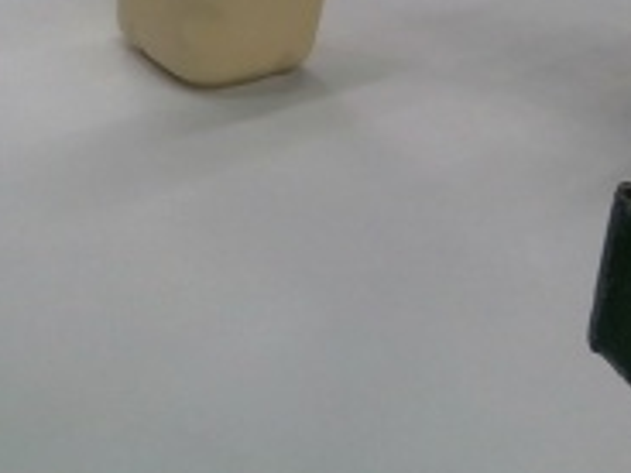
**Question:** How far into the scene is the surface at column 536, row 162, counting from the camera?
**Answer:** Approximately 0.343 m.

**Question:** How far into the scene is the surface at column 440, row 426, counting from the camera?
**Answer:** Approximately 0.211 m.

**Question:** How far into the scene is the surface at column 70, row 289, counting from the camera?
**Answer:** Approximately 0.220 m.

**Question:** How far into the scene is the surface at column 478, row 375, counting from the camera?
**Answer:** Approximately 0.230 m.

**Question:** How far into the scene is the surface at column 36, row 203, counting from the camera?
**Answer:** Approximately 0.250 m.

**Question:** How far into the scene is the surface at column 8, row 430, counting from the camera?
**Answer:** Approximately 0.177 m.

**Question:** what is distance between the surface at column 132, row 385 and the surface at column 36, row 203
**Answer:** Approximately 0.088 m.

